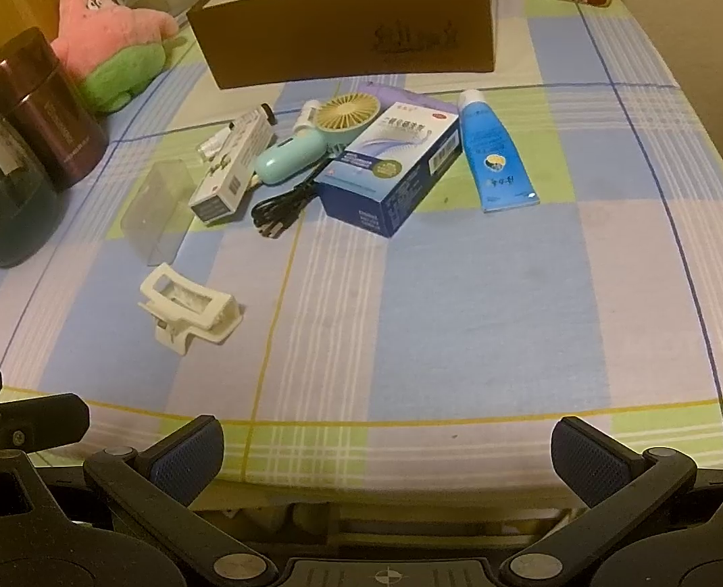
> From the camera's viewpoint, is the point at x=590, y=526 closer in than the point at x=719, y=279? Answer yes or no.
yes
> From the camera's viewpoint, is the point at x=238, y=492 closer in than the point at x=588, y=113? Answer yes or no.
yes
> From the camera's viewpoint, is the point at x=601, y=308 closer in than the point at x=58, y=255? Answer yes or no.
yes
